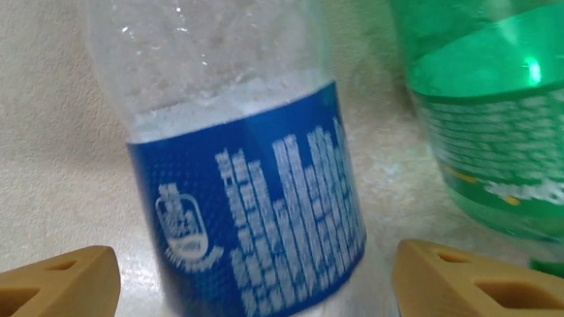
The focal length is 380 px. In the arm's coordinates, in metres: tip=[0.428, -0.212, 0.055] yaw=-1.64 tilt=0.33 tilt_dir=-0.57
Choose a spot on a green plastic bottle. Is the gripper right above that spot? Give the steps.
Green plastic bottle: at (477, 37)
Spot straight below the gripper: (253, 259)
Offset right in the image ~ 0.050 m
Offset up in the image ~ 0.055 m
Image right, in the arm's axes = (cos(yaw), sin(yaw)) = (cos(-1.64), sin(-1.64)) = (-0.069, -0.998)
Image up, in the arm's axes = (-sin(yaw), cos(yaw)) = (0.998, -0.069)
Move = offset right * image right + offset up * image up = 0.050 * (-0.069, -0.998) + 0.055 * (0.998, -0.069) = (0.051, -0.054) m
Goal = tip + move = (0.428, -0.212) + (0.051, -0.054) = (0.479, -0.266) m
Distance to move = sqrt(0.051**2 + (-0.054)**2) = 0.074 m
Lined up (within 0.02 m)? 0.074 >= 0.02, so no
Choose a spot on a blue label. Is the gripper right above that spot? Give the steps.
Blue label: at (244, 221)
Spot straight below the gripper: (253, 259)
Offset right in the image ~ -0.004 m
Offset up in the image ~ 0.020 m
Image right, in the arm's axes = (cos(yaw), sin(yaw)) = (cos(-1.64), sin(-1.64)) = (-0.069, -0.998)
Image up, in the arm's axes = (-sin(yaw), cos(yaw)) = (0.998, -0.069)
Move = offset right * image right + offset up * image up = -0.004 * (-0.069, -0.998) + 0.020 * (0.998, -0.069) = (0.020, 0.003) m
Goal = tip + move = (0.428, -0.212) + (0.020, 0.003) = (0.448, -0.209) m
Distance to move = sqrt(0.020**2 + 0.003**2) = 0.02022 m
Lined up (within 0.02 m)? 0.02022 >= 0.02, so no
